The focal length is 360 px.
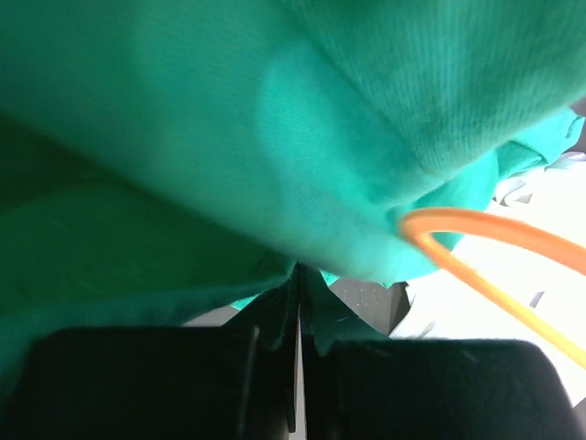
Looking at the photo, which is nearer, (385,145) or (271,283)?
(385,145)

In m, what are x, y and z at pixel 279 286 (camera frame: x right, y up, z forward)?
(-0.006, -0.020, 0.110)

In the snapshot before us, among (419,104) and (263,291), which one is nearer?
(419,104)

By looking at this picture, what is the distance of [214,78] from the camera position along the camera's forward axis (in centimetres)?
7.4

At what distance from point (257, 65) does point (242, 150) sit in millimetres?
19

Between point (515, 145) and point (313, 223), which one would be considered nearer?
point (313, 223)

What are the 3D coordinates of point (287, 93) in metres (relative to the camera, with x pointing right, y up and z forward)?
(-0.002, 0.028, 0.079)

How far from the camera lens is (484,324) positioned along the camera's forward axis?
0.798ft

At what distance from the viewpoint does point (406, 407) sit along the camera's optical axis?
30mm

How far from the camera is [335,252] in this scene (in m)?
0.109

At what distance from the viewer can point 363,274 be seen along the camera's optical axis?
0.406 ft

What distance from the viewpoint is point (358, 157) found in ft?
0.308

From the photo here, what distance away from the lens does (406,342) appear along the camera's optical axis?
33mm

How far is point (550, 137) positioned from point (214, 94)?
191 millimetres

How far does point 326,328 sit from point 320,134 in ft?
0.149

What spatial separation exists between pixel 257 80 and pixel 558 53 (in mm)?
58

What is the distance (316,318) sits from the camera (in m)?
0.085

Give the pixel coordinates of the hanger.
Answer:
(496, 229)
